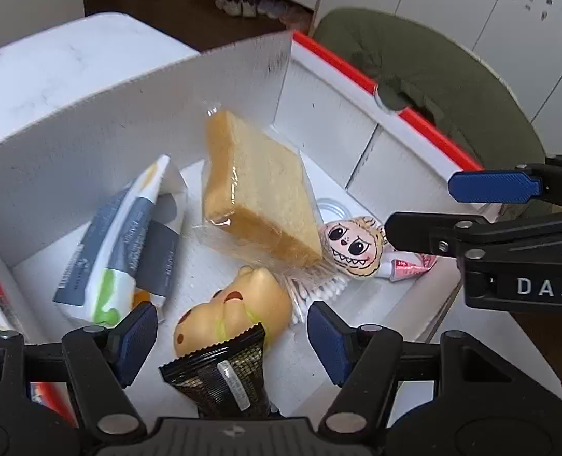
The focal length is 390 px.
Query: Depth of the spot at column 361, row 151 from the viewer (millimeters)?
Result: 308
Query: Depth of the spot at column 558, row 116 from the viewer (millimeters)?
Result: 1347
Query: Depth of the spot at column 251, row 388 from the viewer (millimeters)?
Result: 188
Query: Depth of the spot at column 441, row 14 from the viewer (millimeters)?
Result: 1425
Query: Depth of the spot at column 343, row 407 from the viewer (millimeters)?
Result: 69
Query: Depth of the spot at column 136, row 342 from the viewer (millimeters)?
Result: 106
